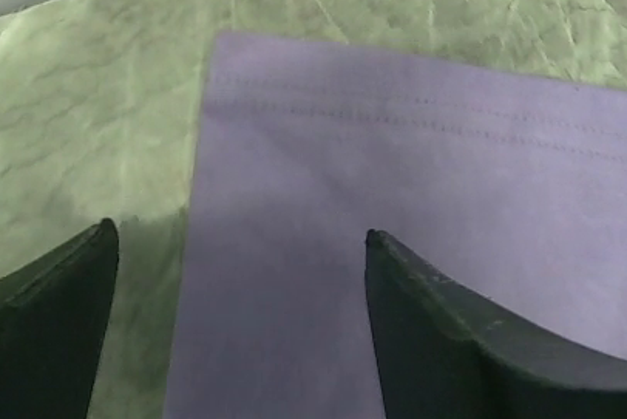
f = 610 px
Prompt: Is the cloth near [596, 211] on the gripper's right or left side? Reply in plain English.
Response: The lateral correction needed for the cloth is to the right.

